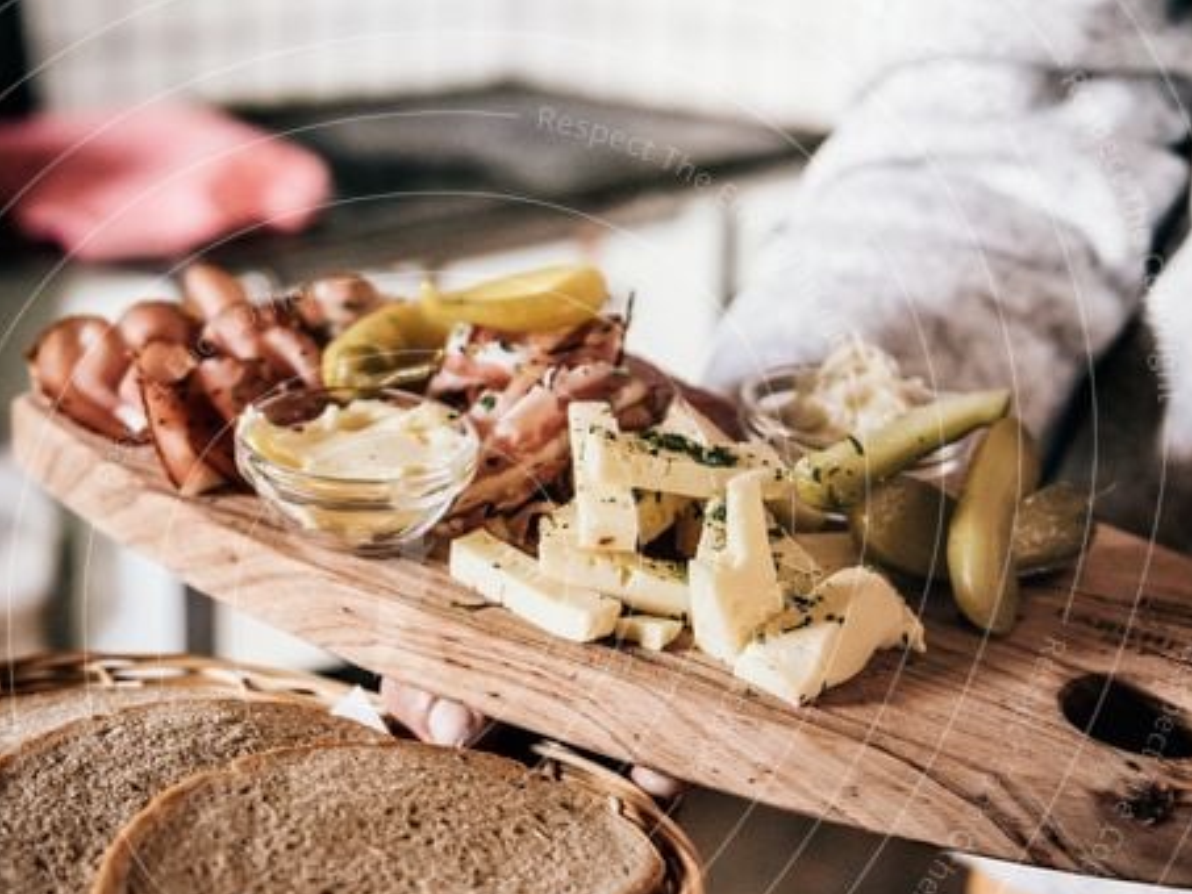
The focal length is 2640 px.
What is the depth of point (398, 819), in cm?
64.4
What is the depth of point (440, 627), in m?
0.693
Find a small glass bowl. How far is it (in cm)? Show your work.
Position in the image: (356, 495)
Opposite edges: (232, 448), (456, 495)
Apparent span = √((456 − 232)² + (495 − 448)²) = 229 px
Real span ≈ 6.2 cm
Depth = focal length × real span / apparent span = 2640 × 6.2 / 229 = 71.5 cm
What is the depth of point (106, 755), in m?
0.661
